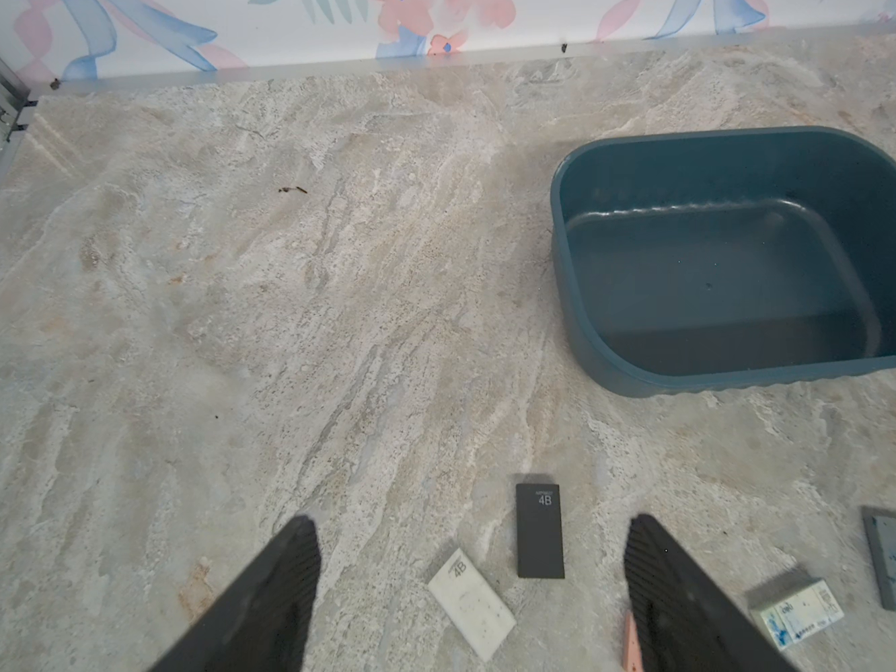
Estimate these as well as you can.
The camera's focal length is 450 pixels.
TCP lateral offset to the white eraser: Left: 2 mm
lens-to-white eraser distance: 237 mm
